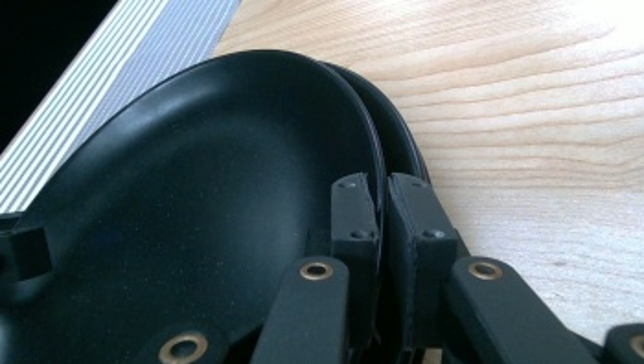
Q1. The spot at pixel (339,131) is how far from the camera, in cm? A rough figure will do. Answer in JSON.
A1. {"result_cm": 15}

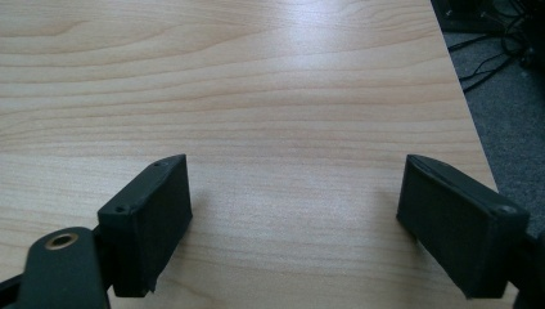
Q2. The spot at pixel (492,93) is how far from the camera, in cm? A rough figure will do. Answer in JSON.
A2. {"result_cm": 104}

